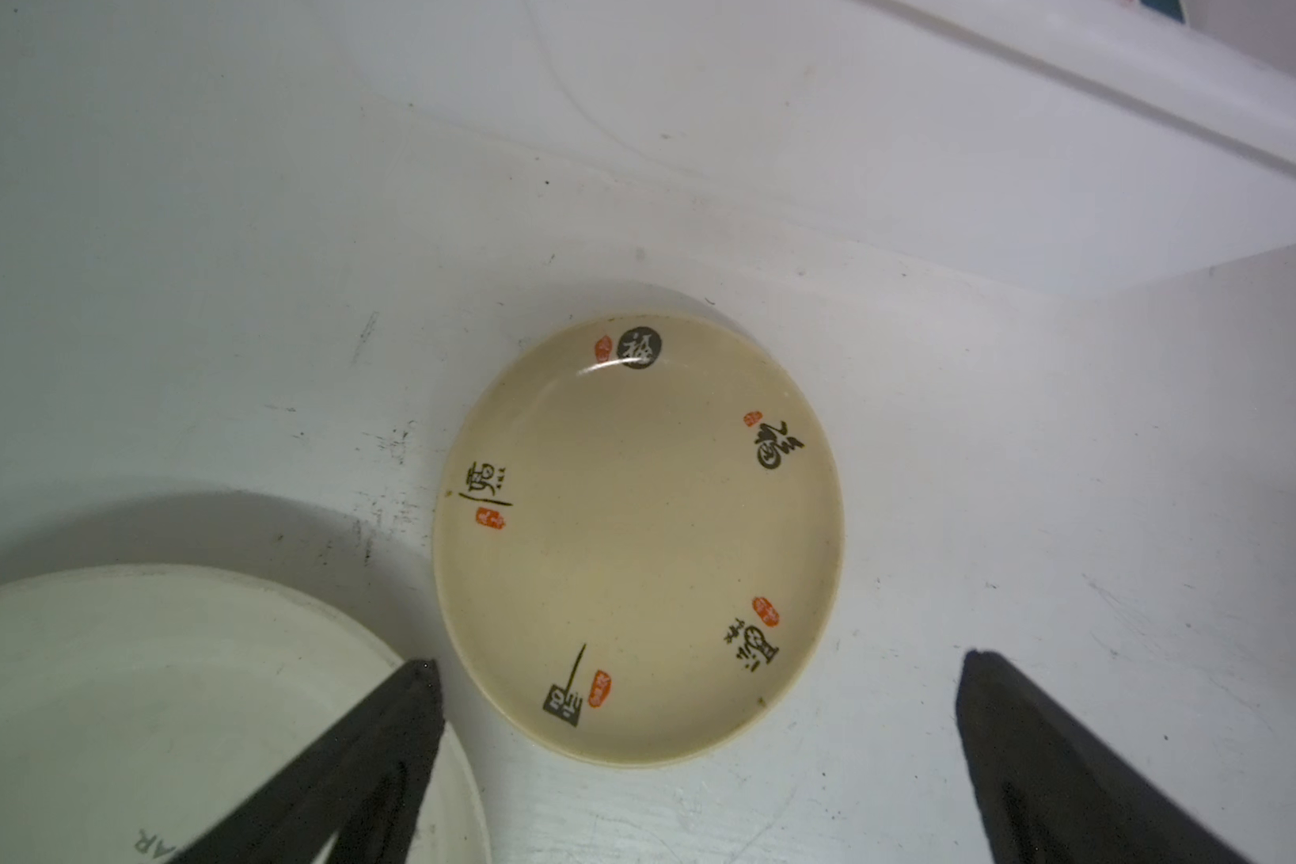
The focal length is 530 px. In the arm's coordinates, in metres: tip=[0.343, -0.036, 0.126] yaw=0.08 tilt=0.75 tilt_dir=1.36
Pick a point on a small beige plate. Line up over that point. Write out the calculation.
Small beige plate: pixel (638, 512)
Spot straight below the gripper: (629, 600)
Offset right in the image ≈ 0.002 m
Offset up in the image ≈ 0.030 m
Image right, in the arm's axes = (cos(yaw), sin(yaw)) = (cos(0.08), sin(0.08)) = (0.997, 0.080)
Image up, in the arm's axes = (-sin(yaw), cos(yaw)) = (-0.080, 0.997)
Move = offset right × image right + offset up × image up = 0.002 × (0.997, 0.080) + 0.030 × (-0.080, 0.997) = (0.000, 0.030) m
Goal = tip + move = (0.343, -0.036) + (0.000, 0.030) = (0.343, -0.006) m
Length of the move = √(0.000² + 0.030²) = 0.030 m
Lined up already (within 0.02 m)? 0.030 ≥ 0.02, so no
